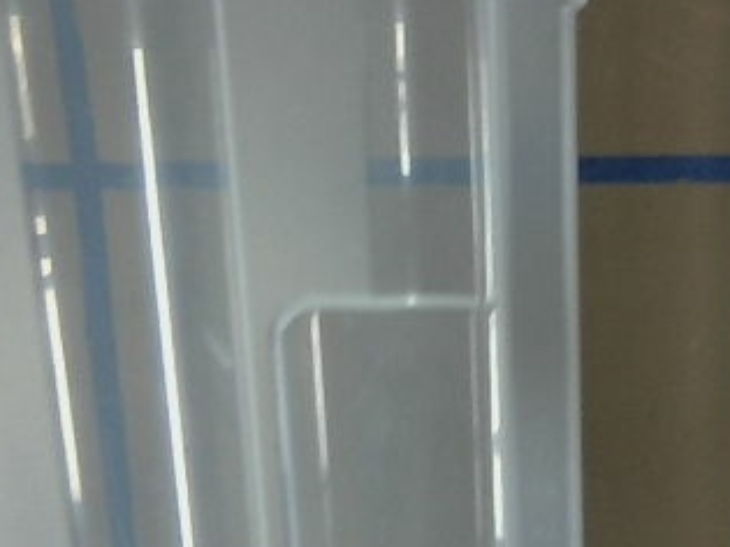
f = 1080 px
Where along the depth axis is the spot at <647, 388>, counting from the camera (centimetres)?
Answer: 38.9 centimetres
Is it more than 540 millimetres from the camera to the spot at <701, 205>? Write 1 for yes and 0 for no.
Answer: 0
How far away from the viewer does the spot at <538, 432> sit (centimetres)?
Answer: 18.7 centimetres
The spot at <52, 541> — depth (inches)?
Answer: 17.3 inches
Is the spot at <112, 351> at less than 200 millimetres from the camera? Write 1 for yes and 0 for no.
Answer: 0
